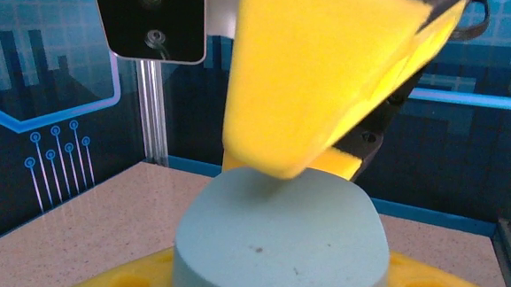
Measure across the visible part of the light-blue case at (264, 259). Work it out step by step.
Actual size ~ 3.5 cm
Edge pixels: (174, 259), (389, 259)
Size in pixels = 389 - 174 = 215 px
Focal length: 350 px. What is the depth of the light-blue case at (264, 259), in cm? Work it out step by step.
Depth = focal length * actual size / size in pixels = 350 * 3.5 / 215 = 5.7 cm
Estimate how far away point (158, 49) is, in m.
0.15
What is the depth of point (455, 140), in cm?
58.5
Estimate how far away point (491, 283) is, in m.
0.45
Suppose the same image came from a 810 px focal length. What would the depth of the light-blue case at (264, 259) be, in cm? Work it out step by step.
Depth = focal length * actual size / size in pixels = 810 * 3.5 / 215 = 13.2 cm
